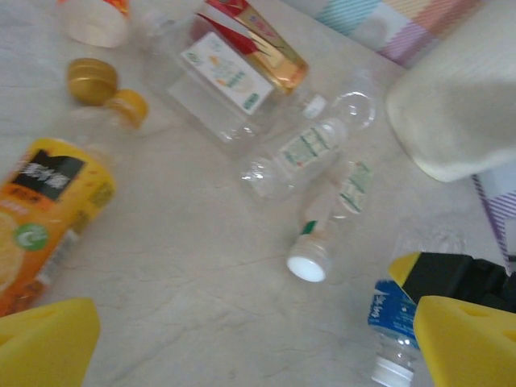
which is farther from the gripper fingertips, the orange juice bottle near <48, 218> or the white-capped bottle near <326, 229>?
white-capped bottle
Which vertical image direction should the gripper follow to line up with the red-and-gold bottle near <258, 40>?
up
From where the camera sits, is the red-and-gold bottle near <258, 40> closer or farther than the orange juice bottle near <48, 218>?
farther
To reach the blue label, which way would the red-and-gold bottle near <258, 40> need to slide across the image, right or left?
right
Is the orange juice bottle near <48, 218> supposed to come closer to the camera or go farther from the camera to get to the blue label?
farther
